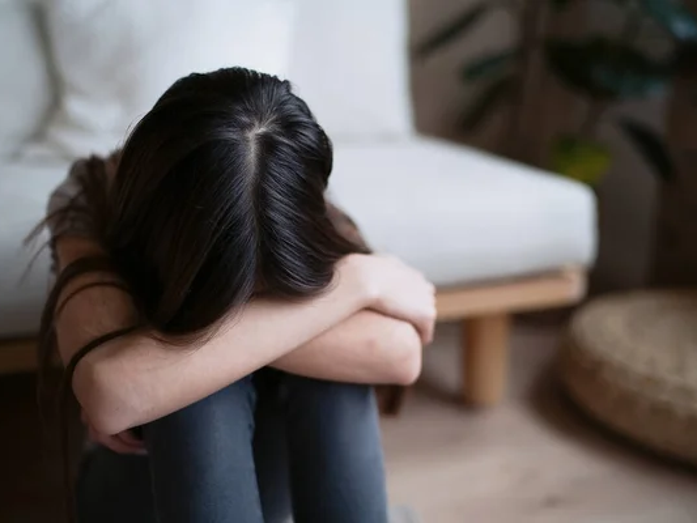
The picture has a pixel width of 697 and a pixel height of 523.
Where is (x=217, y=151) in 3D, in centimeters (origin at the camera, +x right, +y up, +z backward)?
(-9, 8, -54)

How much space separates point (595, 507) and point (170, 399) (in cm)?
66

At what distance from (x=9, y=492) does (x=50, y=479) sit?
5 cm

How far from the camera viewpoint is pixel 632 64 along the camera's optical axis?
1362mm

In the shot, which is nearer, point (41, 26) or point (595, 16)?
point (41, 26)

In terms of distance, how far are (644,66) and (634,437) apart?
0.68 m

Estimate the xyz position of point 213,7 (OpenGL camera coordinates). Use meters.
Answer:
(-0.19, 0.36, -1.05)

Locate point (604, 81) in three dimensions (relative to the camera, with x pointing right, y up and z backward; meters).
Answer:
(0.46, 0.32, -1.34)

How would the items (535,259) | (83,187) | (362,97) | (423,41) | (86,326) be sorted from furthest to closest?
(423,41)
(362,97)
(535,259)
(83,187)
(86,326)

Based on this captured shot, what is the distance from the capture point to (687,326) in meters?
1.22

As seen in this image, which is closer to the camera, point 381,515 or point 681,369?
point 381,515

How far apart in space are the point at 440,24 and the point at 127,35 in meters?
0.87

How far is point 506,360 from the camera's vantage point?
1413 mm

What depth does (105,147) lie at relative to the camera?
1059 millimetres

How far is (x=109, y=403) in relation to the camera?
57 centimetres

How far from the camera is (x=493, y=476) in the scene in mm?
1061

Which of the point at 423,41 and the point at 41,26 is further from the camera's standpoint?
the point at 423,41

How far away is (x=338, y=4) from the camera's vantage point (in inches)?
50.6

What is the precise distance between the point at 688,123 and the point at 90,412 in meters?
1.40

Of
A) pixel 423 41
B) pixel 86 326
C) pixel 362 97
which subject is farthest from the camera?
pixel 423 41

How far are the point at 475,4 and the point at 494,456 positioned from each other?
3.46 feet

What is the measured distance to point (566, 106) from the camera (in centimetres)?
186

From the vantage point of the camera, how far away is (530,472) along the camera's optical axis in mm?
1069
